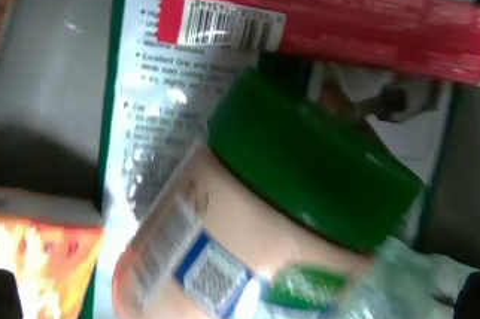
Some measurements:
The gap from the gripper tips to the jar is around 3 cm.
Looking through the wrist camera, the vertical separation between the gripper's forward line and the green ribbed lid is 1 cm up.
Seen from the wrist camera, the green ribbed lid is offset from the fingertips by 2 cm right.
The approach-axis offset between the TCP and the green ribbed lid is 3 cm.
